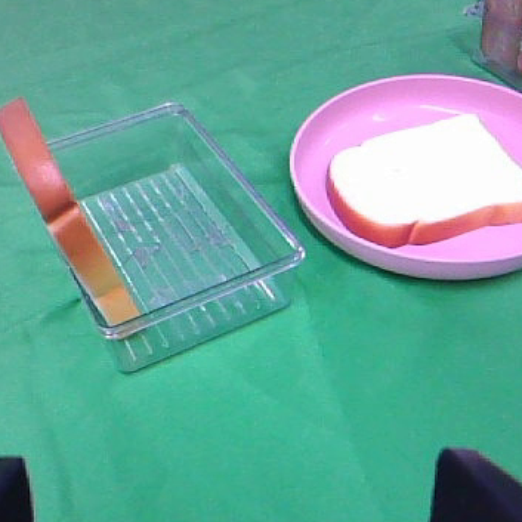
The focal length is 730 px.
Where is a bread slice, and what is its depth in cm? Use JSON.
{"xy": [439, 181], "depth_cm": 50.7}
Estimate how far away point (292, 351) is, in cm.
44.9
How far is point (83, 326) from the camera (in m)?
0.472
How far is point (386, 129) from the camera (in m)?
0.576
